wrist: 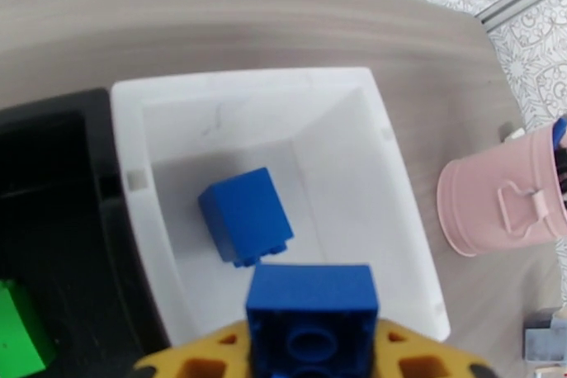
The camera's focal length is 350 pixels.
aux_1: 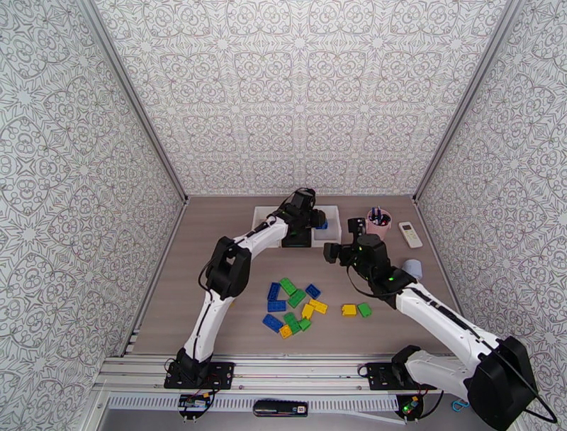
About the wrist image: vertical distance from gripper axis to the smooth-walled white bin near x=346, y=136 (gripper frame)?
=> 0.019 m up
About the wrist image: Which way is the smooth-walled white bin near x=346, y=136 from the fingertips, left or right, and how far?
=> 0.020 m right
